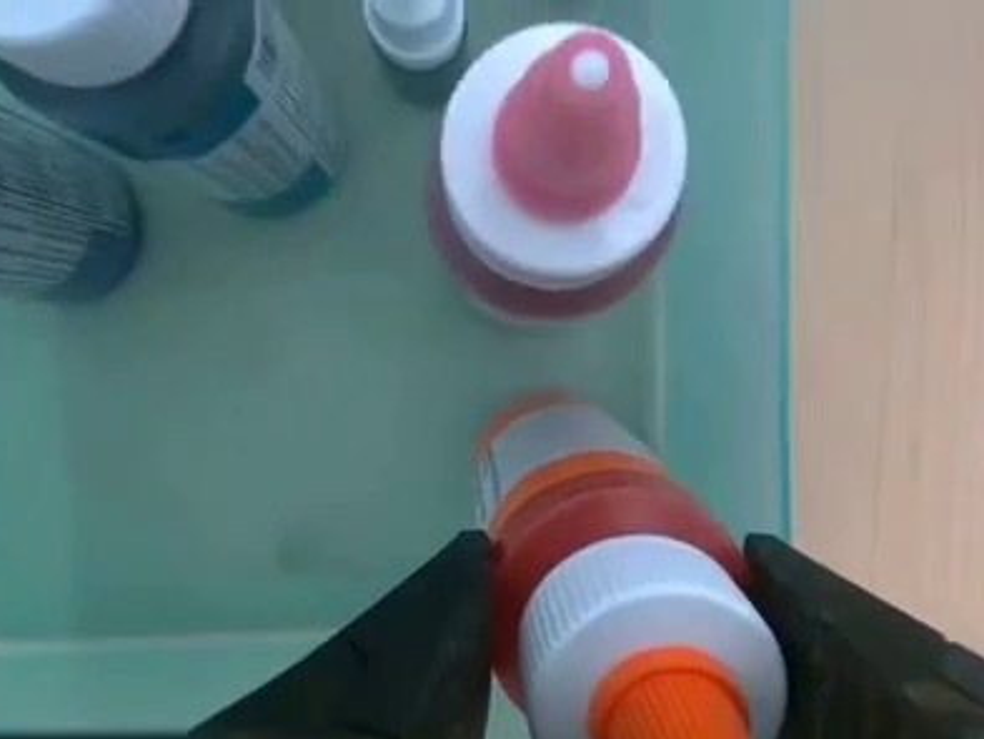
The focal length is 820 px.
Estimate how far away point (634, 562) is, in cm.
8.6
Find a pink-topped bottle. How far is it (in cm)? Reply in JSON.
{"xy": [562, 149], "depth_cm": 8.6}
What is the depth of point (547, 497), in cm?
10.5
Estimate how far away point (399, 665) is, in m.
0.070
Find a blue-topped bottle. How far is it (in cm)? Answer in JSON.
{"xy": [179, 78], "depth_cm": 10.2}
